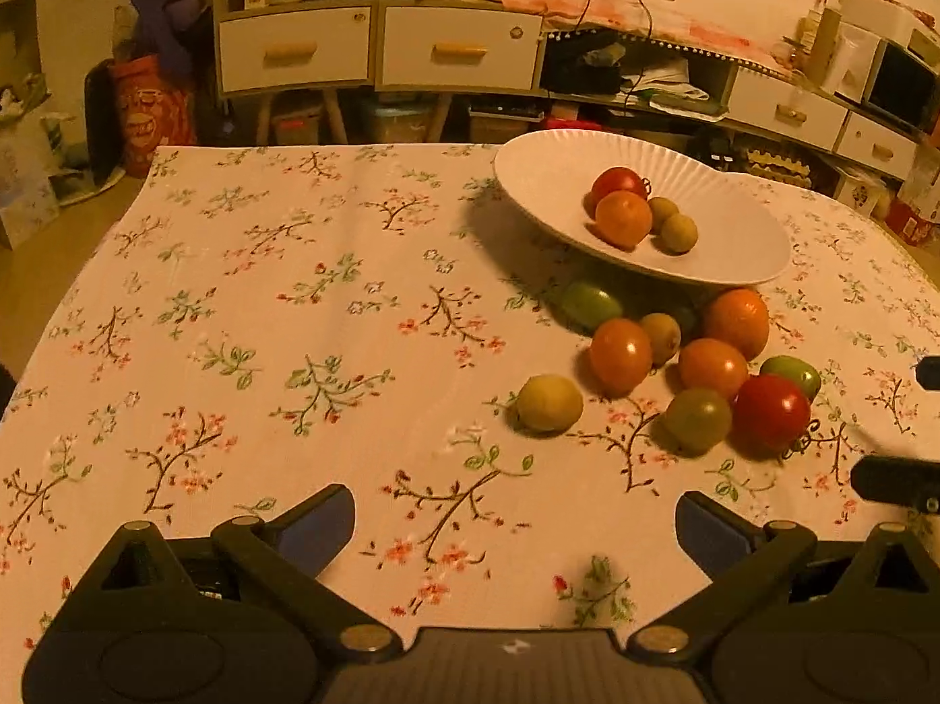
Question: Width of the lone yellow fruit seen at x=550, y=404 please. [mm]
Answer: about 30 mm

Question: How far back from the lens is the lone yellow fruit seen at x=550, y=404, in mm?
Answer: about 205 mm

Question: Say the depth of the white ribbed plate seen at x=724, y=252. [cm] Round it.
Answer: about 32 cm

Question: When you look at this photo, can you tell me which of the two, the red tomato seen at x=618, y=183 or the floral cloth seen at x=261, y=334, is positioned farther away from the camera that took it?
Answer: the red tomato

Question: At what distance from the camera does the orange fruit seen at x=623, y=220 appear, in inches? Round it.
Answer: about 12 in

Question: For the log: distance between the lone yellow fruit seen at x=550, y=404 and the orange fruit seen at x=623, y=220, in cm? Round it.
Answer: about 15 cm

